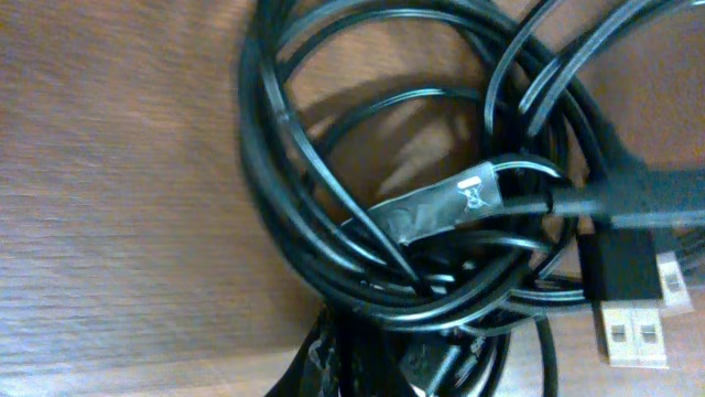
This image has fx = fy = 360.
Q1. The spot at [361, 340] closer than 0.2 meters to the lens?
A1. yes

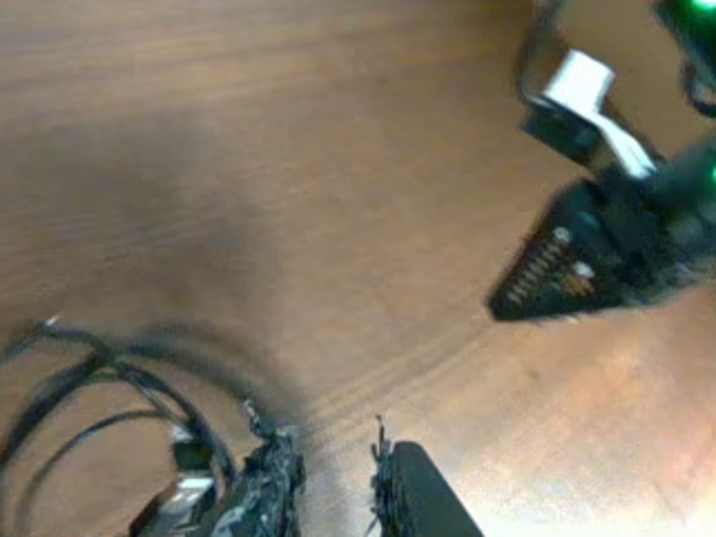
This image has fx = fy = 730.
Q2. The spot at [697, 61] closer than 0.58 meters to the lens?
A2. yes

